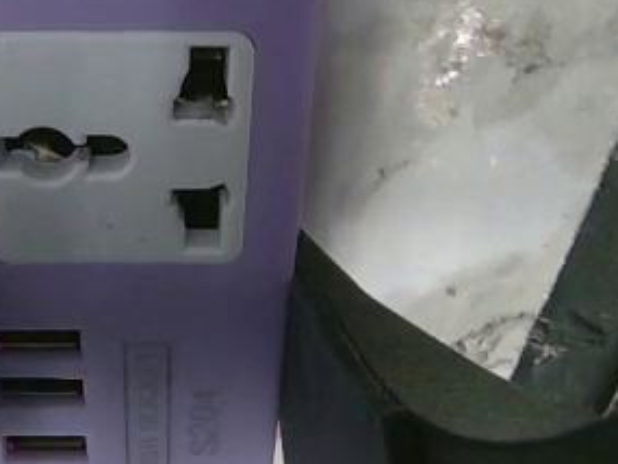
How much is the distance from point <168, 406> to point <254, 55>? Give it in inches. Answer: Just about 2.3 inches.
Of point <124, 196> and point <495, 27>, which one is farther from the camera? Answer: point <495, 27>
Which has the lower depth value, point <473, 209> or point <254, 55>? Answer: Point <254, 55>, I think.
What's the camera depth reading for point <168, 406>? Give it in inches. Answer: Maybe 5.0 inches.
what is distance of point <18, 321> to the camera
Give it in inches. Answer: Maybe 4.5 inches.
